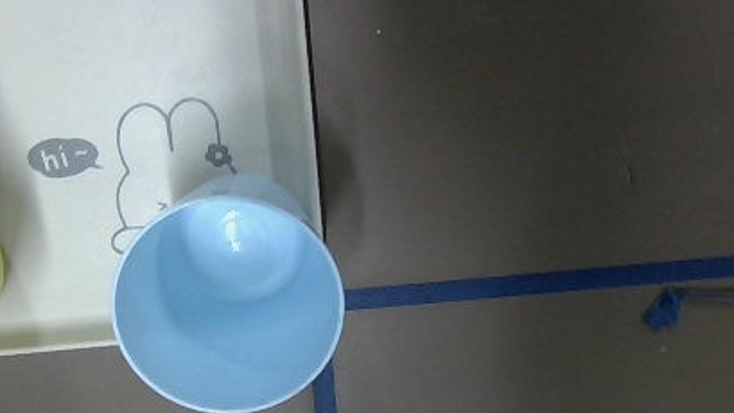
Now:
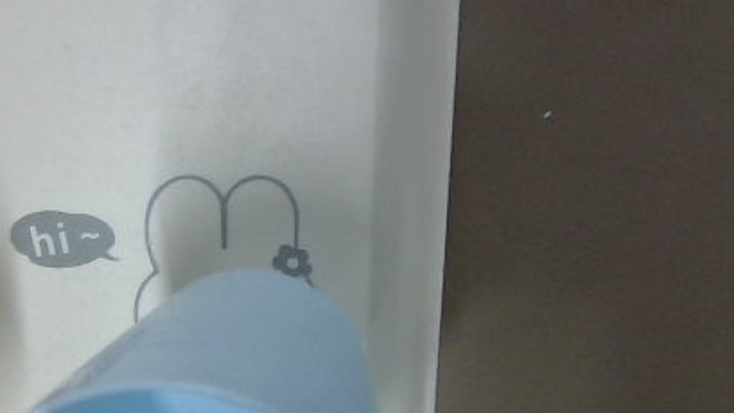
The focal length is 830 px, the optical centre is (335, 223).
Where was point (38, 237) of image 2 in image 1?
[47, 158]
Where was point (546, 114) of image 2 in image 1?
[377, 31]
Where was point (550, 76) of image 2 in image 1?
[370, 9]
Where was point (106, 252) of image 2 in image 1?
[93, 162]
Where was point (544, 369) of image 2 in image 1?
[400, 209]
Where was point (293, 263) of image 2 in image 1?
[219, 155]
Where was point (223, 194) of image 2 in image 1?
[166, 114]
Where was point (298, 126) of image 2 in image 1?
[211, 61]
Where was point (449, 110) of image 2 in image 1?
[307, 39]
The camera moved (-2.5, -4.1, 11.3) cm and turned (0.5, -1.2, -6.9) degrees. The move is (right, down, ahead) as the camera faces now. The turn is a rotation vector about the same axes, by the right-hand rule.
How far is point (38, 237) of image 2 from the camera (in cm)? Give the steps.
In image 1: (47, 158)
Lens distortion: small
Without the rotation = (47, 158) rotated by (-0.5, 1.2, 6.9) degrees = (76, 133)
Disparity in y = 133 - 237 = -104 px
Pixels from centre = 133 - 223 = -90 px
Depth = (focal length * move down - pixels from centre * move ahead) / disparity = (830 * (-4.1) - (-90) * 11.3) / (-104) = (-3403 - (-1017)) / (-104) = -2386 / (-104) = 22.9 cm
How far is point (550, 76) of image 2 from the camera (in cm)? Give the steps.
In image 1: (370, 9)
Lens distortion: small
Without the rotation = (370, 9) rotated by (-0.5, 1.2, 6.9) degrees = (412, 23)
Disparity in x = 412 - 550 = -138 px
Pixels from centre = 412 - 335 = 77 px
Depth = (focal length * move right - pixels from centre * move ahead) / disparity = (830 * (-2.5) - 77 * 11.3) / (-138) = (-2075 - 870.1) / (-138) = -2945.1 / (-138) = 21.3 cm
